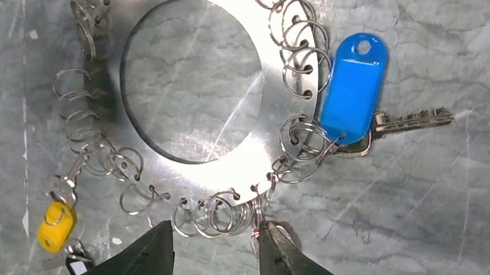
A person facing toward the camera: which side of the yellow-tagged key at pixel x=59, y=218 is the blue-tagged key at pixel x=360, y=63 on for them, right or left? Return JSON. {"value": "left"}
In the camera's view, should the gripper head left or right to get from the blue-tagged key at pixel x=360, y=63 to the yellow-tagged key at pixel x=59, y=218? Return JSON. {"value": "left"}
